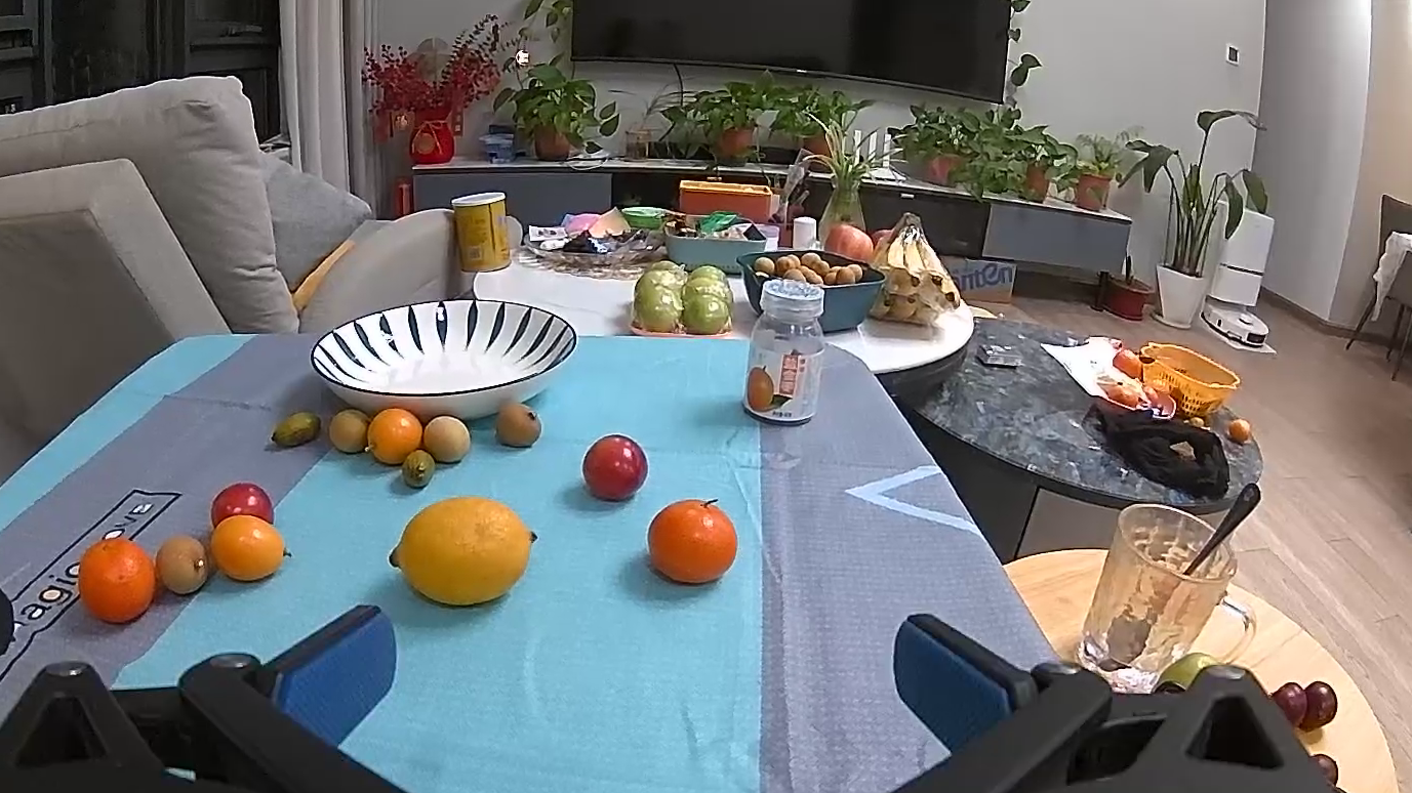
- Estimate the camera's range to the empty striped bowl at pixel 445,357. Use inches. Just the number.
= 22.0
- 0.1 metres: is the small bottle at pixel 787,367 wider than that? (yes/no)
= No
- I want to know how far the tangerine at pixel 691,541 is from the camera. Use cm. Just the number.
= 33.1
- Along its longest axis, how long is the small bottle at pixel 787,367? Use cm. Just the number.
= 9.2
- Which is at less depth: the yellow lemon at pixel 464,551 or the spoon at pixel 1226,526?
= yellow lemon
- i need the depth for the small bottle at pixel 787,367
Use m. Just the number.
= 0.474
